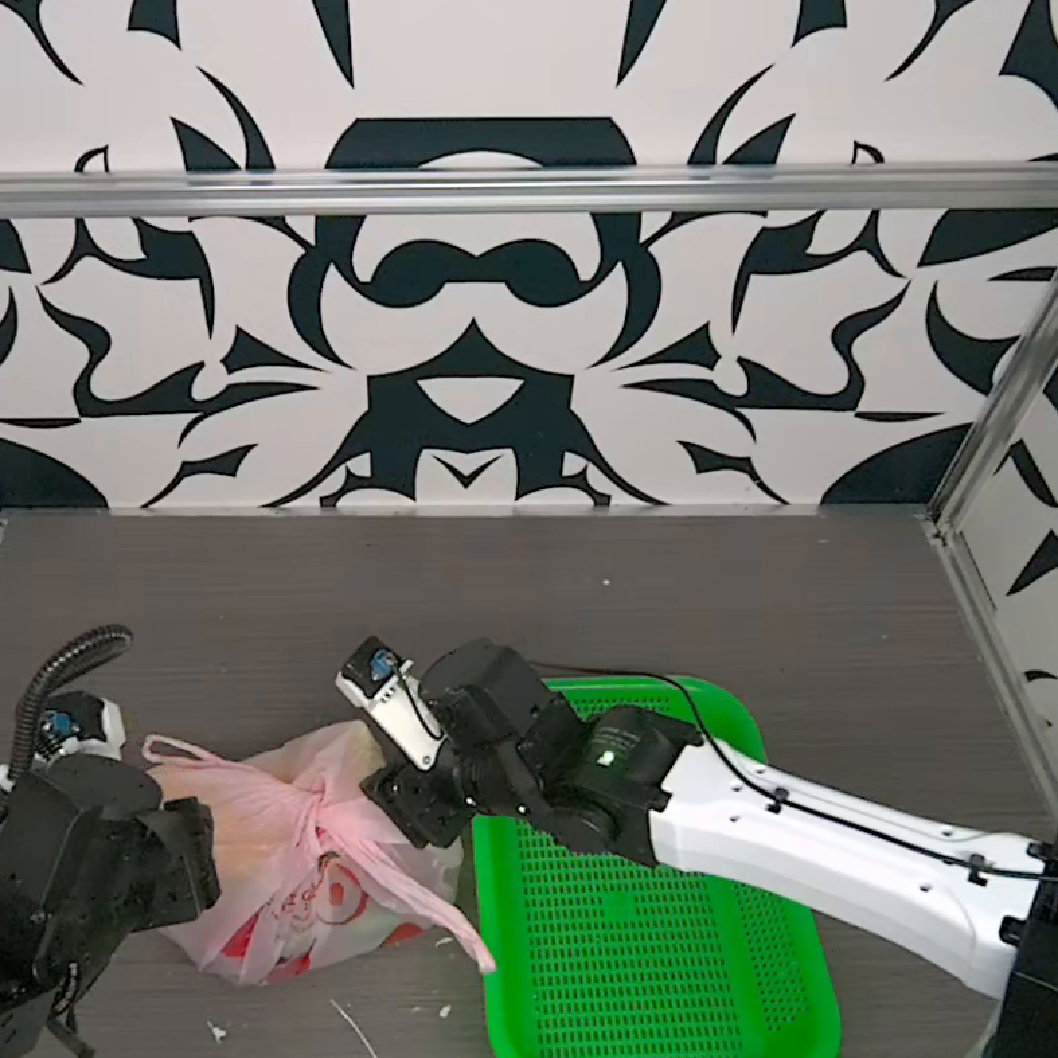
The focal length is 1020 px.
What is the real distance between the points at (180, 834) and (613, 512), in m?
0.895
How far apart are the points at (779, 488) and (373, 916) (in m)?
0.770
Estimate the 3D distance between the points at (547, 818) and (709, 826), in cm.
9.2
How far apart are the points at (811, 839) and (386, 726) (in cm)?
29.7
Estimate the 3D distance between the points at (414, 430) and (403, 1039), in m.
0.654
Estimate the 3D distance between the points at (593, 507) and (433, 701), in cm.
74.5
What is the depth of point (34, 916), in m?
0.474
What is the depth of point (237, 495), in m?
1.270
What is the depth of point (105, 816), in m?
0.485
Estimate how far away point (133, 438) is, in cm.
121.1
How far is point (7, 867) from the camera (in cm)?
48.1
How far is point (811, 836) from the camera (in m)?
0.511
